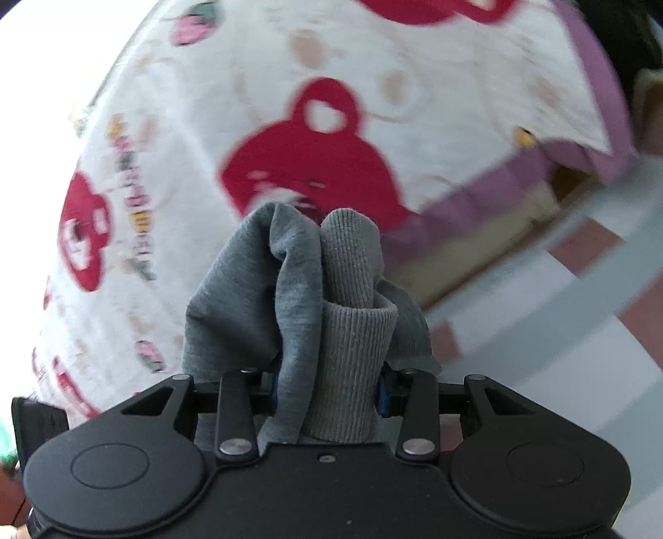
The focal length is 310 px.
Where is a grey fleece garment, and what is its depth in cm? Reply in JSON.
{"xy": [259, 306], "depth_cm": 12.0}
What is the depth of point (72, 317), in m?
0.536
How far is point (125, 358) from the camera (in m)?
0.528
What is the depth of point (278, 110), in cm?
28.4
